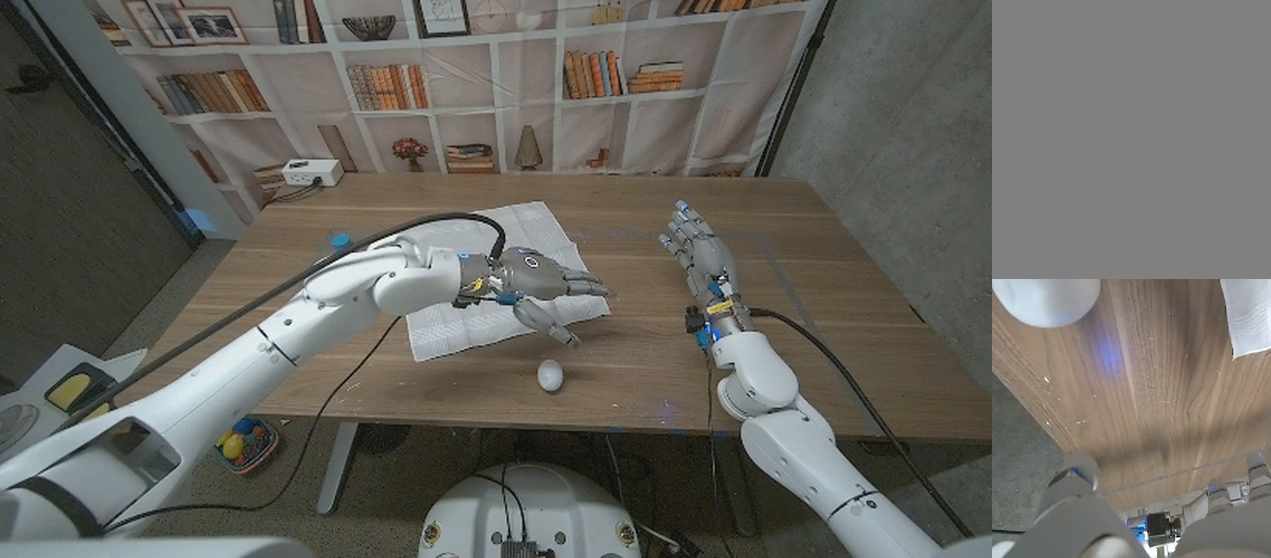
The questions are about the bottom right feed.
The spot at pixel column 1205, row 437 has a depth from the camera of 48 centimeters.
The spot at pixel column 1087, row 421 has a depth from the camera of 37 centimeters.
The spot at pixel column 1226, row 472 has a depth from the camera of 72 centimeters.
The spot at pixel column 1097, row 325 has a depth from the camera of 24 centimeters.
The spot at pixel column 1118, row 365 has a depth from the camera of 28 centimeters.
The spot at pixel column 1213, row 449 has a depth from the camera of 54 centimeters.
